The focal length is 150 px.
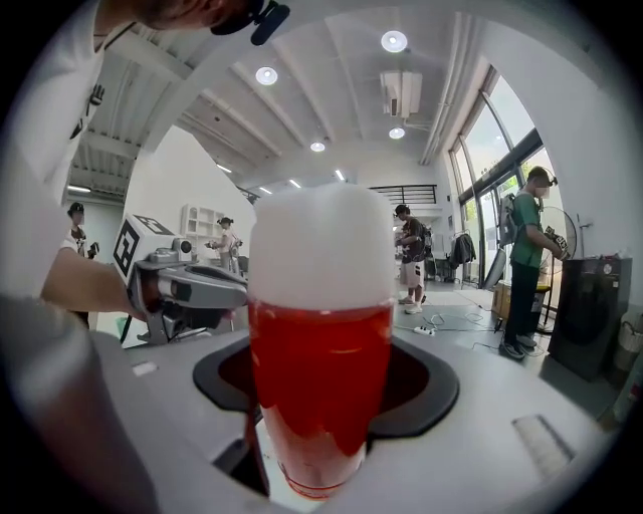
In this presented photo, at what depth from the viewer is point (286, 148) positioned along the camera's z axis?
6.528m

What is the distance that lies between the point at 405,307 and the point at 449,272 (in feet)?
10.730

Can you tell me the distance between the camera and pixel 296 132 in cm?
536.6

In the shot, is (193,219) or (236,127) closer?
(193,219)

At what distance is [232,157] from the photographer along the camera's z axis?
6504 mm

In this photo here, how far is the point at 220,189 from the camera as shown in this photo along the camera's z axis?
3.408 m

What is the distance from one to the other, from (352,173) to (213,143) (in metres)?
6.599

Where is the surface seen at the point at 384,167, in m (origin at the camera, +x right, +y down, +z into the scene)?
(2.520, -3.598, 5.659)

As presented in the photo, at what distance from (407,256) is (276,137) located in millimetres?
7202

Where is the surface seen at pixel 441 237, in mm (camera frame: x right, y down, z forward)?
(4275, -558, 4735)

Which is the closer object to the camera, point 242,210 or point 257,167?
point 242,210

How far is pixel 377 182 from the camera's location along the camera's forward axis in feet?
19.059

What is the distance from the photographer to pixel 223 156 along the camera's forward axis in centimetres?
625.9

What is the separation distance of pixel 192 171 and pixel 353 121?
5782 millimetres

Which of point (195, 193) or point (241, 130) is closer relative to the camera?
point (195, 193)

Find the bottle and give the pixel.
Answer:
[318, 340]

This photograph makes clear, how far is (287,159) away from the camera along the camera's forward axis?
23.026 feet

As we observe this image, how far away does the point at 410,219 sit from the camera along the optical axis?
2166mm
